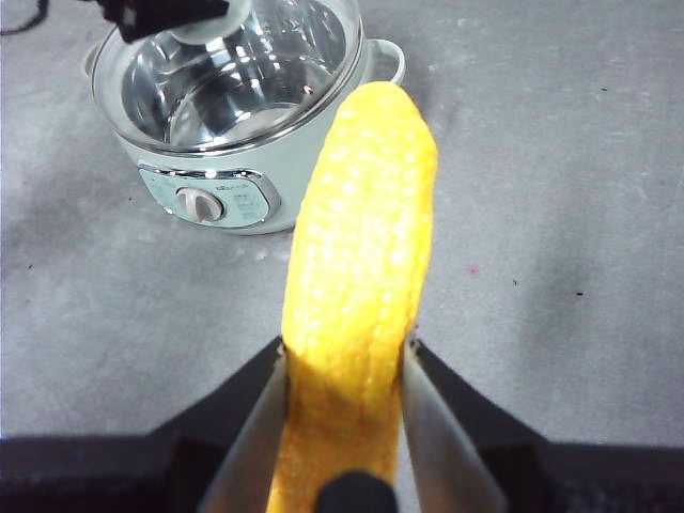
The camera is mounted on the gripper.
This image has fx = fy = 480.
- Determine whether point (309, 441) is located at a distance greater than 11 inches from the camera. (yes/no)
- No
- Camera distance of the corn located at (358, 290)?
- 4.5 inches
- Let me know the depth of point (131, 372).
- 16.9 inches
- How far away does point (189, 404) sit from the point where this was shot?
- 16.1 inches
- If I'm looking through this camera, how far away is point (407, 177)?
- 4.6 inches
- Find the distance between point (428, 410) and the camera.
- 4.0 inches
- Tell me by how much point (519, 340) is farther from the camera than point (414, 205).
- 11.3 inches
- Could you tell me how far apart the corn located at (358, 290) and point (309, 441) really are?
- 1.6 inches
